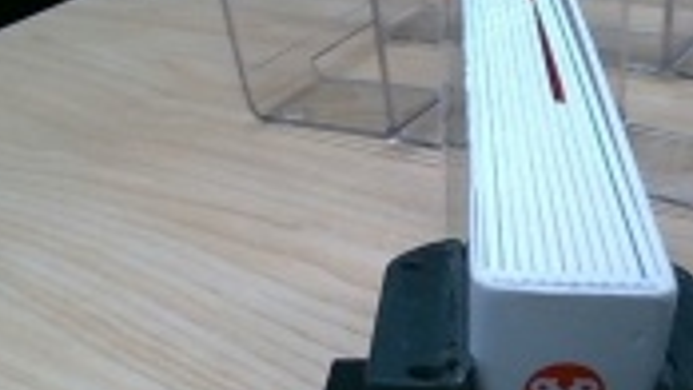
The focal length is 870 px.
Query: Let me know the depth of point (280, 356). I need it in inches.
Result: approximately 10.4 inches
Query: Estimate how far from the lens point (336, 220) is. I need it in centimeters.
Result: approximately 32.4 centimeters
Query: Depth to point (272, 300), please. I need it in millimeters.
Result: approximately 289 millimeters
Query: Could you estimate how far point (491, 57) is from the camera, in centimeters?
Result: approximately 10.5 centimeters
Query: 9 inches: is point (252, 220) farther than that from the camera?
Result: yes
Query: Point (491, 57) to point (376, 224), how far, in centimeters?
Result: approximately 21.5 centimeters
